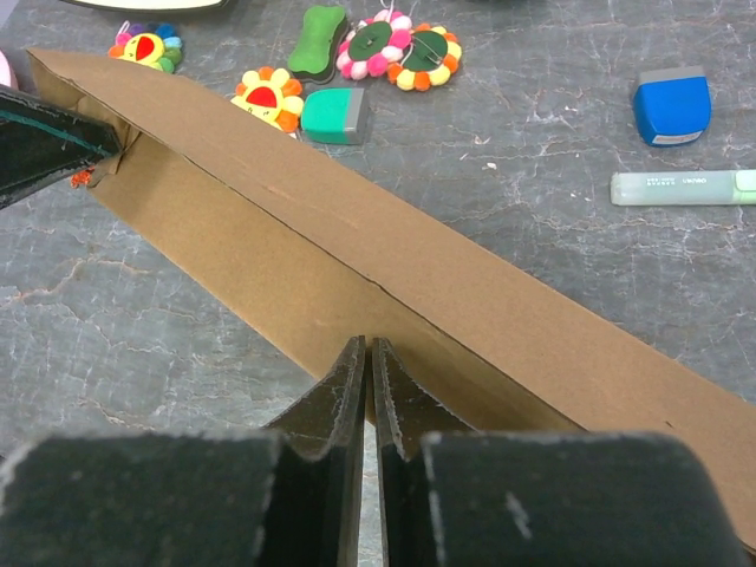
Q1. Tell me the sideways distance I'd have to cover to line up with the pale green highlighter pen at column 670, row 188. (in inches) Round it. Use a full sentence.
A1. Centering the tool tip on the pale green highlighter pen at column 670, row 188 calls for a sideways translation of 8 in to the right.

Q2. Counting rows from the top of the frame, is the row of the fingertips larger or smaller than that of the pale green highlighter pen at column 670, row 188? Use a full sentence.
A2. The row number is larger for the fingertips.

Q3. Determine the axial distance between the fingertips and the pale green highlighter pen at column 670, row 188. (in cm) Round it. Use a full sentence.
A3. The fingertips would come level with the pale green highlighter pen at column 670, row 188 after a forward move of 17 cm.

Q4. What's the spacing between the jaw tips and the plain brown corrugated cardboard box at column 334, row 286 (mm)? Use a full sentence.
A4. The straight-line distance between the gripper tips and the plain brown corrugated cardboard box at column 334, row 286 is 27 mm.

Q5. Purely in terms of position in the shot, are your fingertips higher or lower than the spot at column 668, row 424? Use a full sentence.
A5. In the shot, the fingertips appear higher than the spot at column 668, row 424.

